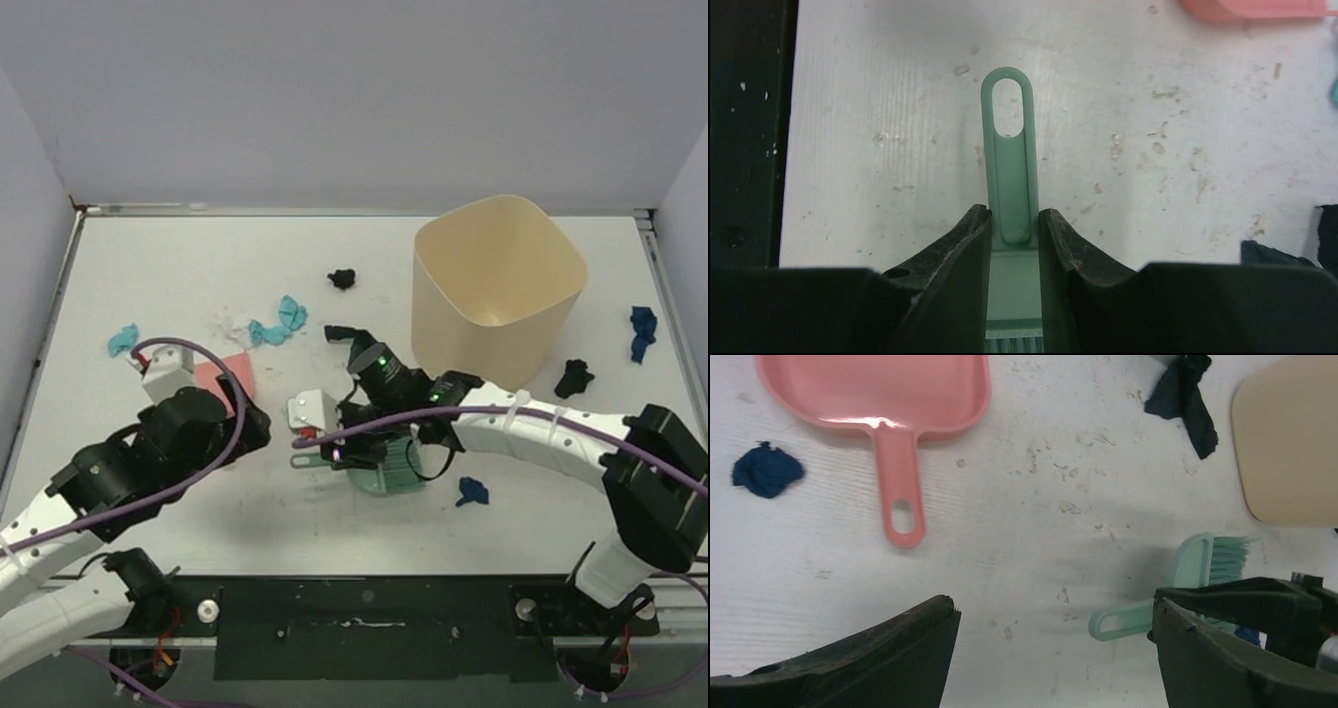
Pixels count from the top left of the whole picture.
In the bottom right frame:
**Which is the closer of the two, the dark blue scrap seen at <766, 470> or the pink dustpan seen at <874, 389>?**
The dark blue scrap

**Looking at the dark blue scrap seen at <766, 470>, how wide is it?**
Around 33 millimetres

